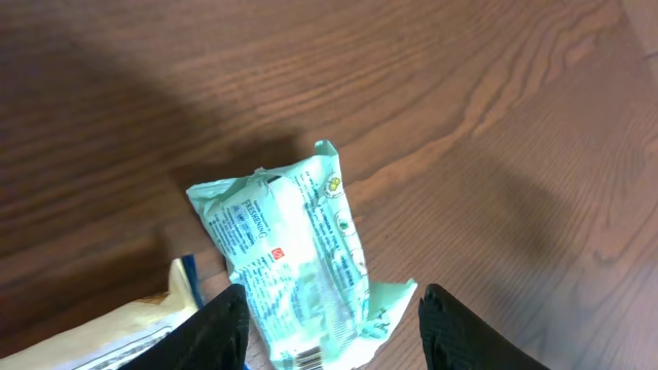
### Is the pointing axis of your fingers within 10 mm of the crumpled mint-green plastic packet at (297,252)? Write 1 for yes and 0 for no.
0

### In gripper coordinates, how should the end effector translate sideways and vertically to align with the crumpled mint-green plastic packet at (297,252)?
Left: 15 mm; down: 23 mm.

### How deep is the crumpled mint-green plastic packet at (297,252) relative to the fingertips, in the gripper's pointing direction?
54 mm.

